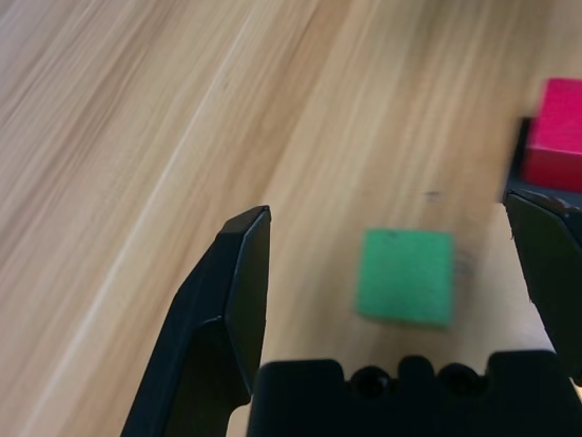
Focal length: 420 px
Query: Edge to edge, how wide is the green block?
1: 80 millimeters
2: 52 millimeters
Result: 2
